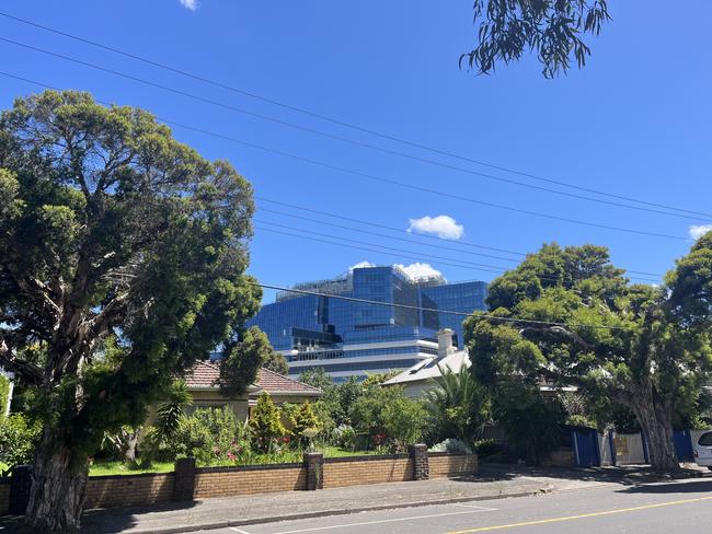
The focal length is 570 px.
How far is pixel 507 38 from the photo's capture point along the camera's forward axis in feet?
14.7

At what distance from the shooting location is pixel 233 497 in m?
15.4

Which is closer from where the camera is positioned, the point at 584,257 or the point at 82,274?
the point at 82,274

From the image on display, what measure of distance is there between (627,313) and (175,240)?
61.0 ft

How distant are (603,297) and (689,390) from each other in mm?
5850

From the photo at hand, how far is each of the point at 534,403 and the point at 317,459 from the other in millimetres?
9806

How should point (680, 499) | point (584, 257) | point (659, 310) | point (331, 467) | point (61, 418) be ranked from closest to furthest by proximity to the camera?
point (61, 418) < point (680, 499) < point (331, 467) < point (659, 310) < point (584, 257)

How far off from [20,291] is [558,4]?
1256 cm

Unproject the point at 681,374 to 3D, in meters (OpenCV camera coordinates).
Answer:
(12.08, 4.00, 21.30)

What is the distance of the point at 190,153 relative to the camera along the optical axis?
41.9 ft

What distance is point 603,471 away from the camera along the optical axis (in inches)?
899

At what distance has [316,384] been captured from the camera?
57.0 metres

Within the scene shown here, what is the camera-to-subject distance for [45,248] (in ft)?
34.7

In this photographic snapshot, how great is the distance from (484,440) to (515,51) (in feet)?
81.4

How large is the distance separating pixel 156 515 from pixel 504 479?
11.5m

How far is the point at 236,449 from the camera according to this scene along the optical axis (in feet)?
59.0

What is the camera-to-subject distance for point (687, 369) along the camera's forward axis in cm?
2166

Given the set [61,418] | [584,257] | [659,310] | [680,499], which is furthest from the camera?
[584,257]

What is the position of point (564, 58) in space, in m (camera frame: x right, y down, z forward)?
(1.61, -1.61, 4.43)

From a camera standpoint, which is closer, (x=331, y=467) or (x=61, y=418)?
(x=61, y=418)

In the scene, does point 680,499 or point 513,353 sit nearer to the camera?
point 680,499

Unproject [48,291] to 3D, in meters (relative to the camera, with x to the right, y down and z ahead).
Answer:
(-6.70, 0.54, 12.53)

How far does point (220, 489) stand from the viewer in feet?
50.1
